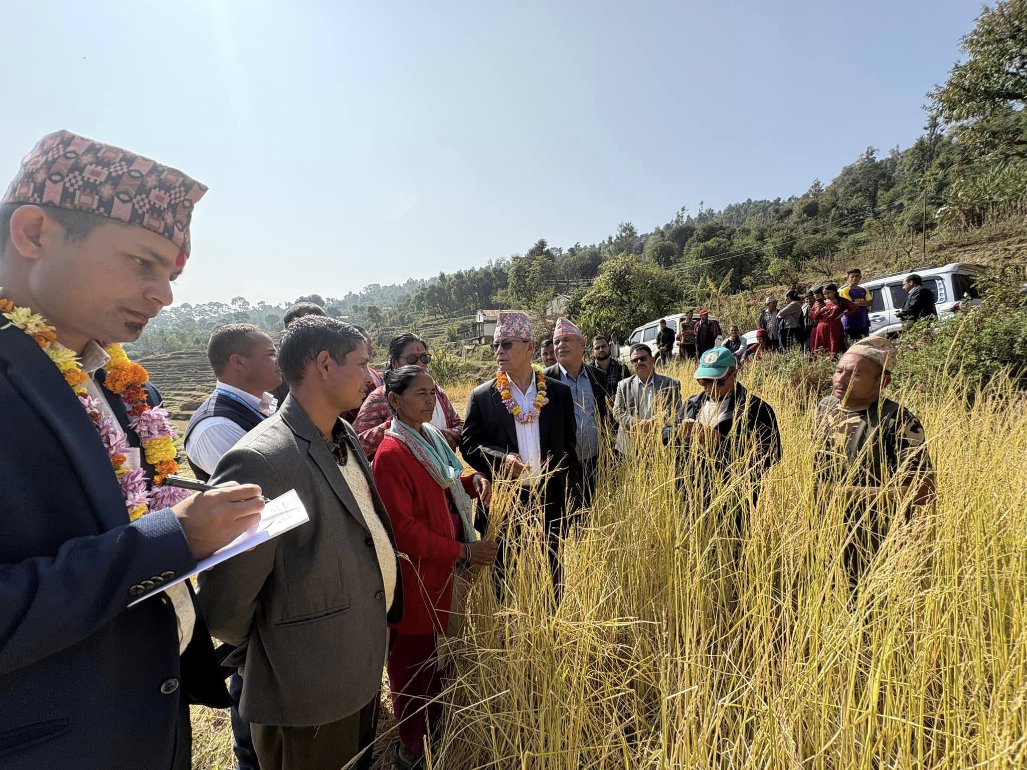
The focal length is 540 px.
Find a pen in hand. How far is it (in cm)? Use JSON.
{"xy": [194, 485], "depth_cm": 72.0}
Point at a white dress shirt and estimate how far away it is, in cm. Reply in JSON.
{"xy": [94, 390], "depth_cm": 77.8}
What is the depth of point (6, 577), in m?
0.56
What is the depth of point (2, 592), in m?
0.55
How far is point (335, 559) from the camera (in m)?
0.93
